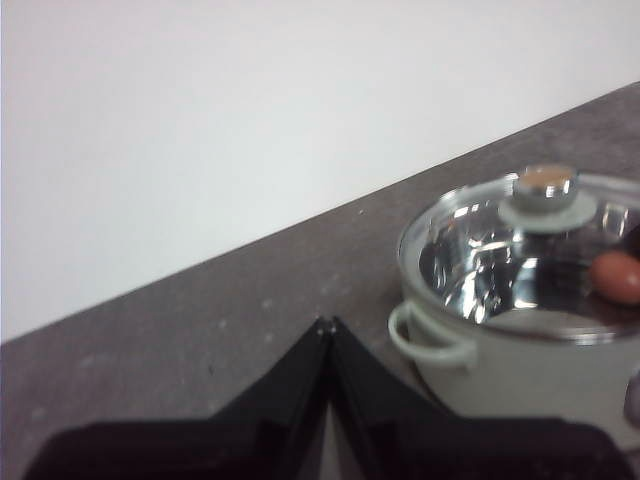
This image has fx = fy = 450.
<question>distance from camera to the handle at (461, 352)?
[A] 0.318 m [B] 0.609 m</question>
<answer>A</answer>
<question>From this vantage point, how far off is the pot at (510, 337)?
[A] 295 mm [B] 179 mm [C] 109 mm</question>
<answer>A</answer>
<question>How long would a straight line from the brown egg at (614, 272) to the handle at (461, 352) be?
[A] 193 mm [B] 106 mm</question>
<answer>A</answer>
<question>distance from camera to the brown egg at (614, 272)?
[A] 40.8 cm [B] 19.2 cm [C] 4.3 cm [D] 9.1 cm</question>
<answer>A</answer>
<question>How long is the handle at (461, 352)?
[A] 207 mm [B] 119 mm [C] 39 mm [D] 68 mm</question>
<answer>D</answer>
